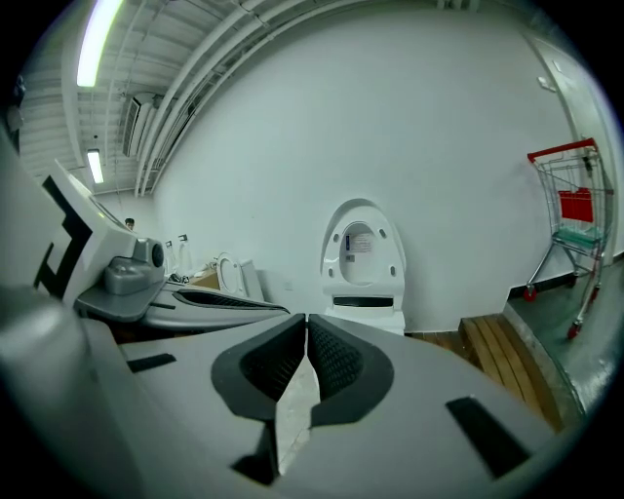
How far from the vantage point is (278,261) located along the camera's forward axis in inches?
45.99

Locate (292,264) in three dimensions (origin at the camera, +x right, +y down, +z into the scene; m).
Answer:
(-0.128, 0.154, 1.110)

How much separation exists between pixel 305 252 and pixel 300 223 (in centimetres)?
20.7

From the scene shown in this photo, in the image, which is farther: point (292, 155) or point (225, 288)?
point (225, 288)

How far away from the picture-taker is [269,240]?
1160 millimetres

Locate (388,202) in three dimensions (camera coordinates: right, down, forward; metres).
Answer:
(0.422, -0.227, 0.723)

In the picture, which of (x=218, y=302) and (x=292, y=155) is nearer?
(x=218, y=302)

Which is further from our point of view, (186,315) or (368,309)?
(368,309)

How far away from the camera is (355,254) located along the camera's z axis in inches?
30.26

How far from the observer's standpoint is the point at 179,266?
168.3 centimetres

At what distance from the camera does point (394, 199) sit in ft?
2.317

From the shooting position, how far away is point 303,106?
790 mm

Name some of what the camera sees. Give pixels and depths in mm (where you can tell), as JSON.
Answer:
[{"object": "seat", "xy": [363, 256], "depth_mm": 752}, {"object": "red cart", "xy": [574, 211]}]

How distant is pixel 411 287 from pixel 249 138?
1.625 metres

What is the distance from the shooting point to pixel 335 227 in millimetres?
788

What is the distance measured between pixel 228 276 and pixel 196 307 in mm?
1267

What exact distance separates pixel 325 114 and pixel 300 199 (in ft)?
1.892

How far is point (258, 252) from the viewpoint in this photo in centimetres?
125.1
